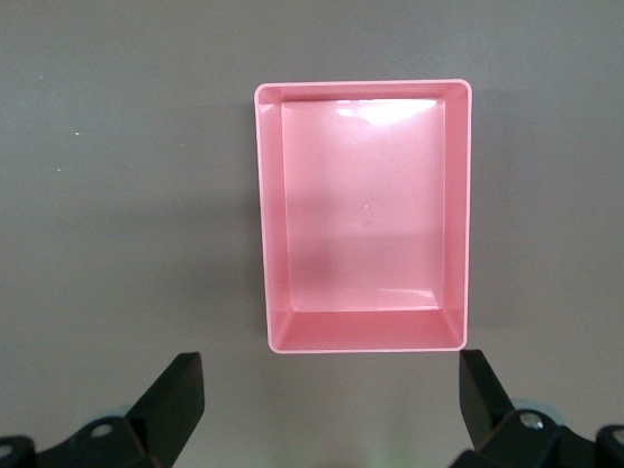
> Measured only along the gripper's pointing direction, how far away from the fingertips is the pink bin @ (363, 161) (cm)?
Around 43.9 cm to go.
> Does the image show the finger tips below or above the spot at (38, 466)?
In the image, the finger tips are above the spot at (38, 466).
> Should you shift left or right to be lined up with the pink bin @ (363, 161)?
right
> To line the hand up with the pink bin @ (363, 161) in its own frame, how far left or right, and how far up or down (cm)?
Go 2.0 cm to the right and 6.1 cm up.
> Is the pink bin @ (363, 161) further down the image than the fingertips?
No.
